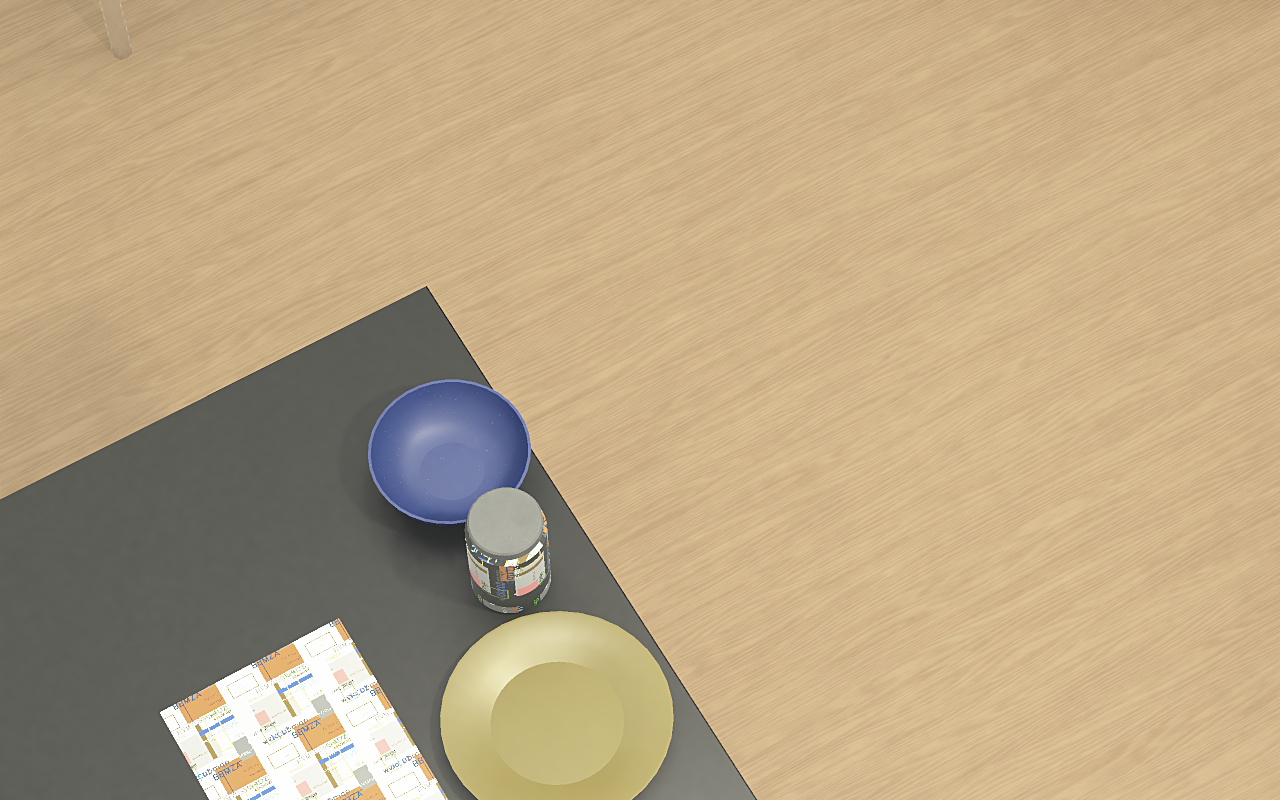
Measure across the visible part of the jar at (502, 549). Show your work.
Physical size ≈ 8.3 cm
Opposite edges: (467, 553), (548, 546)
Size in the image = sqrt((548 - 467)^2 + (553 - 546)^2) = 81 px
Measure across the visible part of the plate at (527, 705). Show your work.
Physical size ≈ 23.7 cm
Opposite edges: (442, 705), (672, 705)
Size in the image = 672 - 442 = 230 px
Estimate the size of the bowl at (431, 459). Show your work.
Physical size ≈ 16.9 cm
Opposite edges: (381, 492), (513, 407)
Size in the image = sqrt((513 - 381)^2 + (492 - 407)^2) = 157 px
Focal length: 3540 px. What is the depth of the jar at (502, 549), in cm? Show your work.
Depth = focal length * physical size / size in the image = 3540 * 8.3 / 81 = 362.7 cm
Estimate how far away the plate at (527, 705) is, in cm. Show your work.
Depth = focal length * physical size / size in the image = 3540 * 23.7 / 230 = 364.8 cm
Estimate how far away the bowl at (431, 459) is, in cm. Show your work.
Depth = focal length * physical size / size in the image = 3540 * 16.9 / 157 = 381.1 cm
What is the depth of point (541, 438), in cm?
475.4
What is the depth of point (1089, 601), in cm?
462.8
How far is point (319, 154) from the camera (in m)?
4.975
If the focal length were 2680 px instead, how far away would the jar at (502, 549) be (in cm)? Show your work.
Depth = focal length * physical size / size in the image = 2680 * 8.3 / 81 = 274.6 cm
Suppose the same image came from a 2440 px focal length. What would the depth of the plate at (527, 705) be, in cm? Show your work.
Depth = focal length * physical size / size in the image = 2440 * 23.7 / 230 = 251.4 cm
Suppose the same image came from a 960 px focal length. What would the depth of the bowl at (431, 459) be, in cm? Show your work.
Depth = focal length * physical size / size in the image = 960 * 16.9 / 157 = 103.3 cm
